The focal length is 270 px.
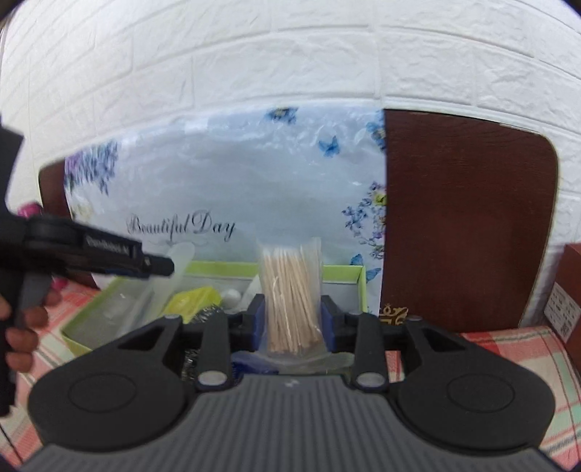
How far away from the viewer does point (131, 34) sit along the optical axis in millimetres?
243

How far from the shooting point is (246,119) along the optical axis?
0.797 feet

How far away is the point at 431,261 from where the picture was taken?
25.0 cm

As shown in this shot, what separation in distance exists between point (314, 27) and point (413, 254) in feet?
0.82

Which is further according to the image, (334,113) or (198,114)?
(198,114)

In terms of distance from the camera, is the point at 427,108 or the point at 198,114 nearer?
the point at 427,108

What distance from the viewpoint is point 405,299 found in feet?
0.90

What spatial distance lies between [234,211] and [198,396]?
0.24m

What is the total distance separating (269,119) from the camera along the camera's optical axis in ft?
0.78

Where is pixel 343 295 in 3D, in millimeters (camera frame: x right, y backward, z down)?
(55, -275, 63)

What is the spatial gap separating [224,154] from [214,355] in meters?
0.23

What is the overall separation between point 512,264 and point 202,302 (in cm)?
33.9

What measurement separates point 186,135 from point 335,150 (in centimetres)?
15.7

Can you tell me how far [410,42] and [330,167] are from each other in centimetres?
15.6

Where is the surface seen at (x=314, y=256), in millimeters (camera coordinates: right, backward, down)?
(13, -148, 12)

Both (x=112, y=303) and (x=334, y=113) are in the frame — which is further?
(x=112, y=303)

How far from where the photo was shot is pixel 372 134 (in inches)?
8.65

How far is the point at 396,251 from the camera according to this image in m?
0.26

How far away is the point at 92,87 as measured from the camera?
0.29m

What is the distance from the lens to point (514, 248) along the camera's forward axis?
0.22 m

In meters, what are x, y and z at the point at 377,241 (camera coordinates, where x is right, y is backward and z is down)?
(0.085, -0.256, 0.007)
